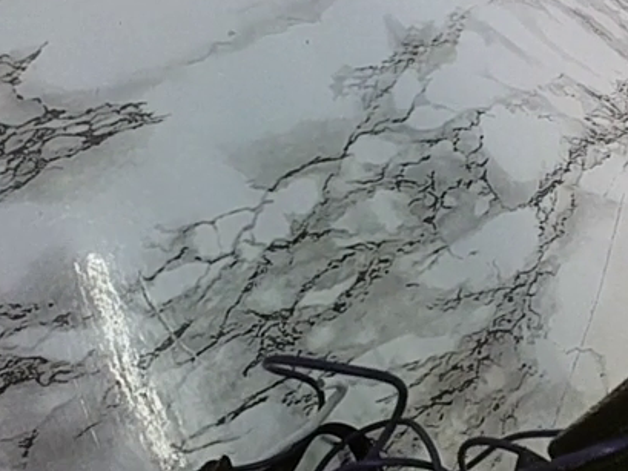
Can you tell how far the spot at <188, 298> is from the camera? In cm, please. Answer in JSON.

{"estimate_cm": 15.1}

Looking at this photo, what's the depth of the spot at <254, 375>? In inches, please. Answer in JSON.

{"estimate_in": 5.8}

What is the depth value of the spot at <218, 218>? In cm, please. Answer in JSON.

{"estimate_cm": 16.5}

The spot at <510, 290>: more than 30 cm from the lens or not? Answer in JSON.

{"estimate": false}

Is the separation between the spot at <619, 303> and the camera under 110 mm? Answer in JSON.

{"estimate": false}

